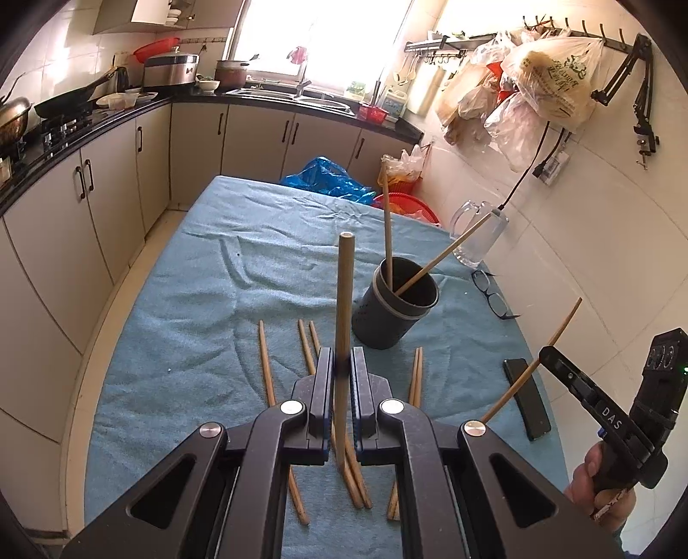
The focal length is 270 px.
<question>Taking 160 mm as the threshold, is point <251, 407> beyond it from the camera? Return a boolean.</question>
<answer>True</answer>
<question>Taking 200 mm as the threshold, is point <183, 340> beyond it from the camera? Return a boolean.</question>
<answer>True</answer>
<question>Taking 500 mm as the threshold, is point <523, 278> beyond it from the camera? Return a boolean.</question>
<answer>True</answer>
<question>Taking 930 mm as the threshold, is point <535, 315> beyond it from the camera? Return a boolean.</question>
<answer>False</answer>
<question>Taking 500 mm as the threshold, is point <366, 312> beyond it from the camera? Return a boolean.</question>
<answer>False</answer>
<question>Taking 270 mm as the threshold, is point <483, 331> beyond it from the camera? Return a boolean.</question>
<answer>True</answer>
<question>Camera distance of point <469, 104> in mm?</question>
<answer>744</answer>
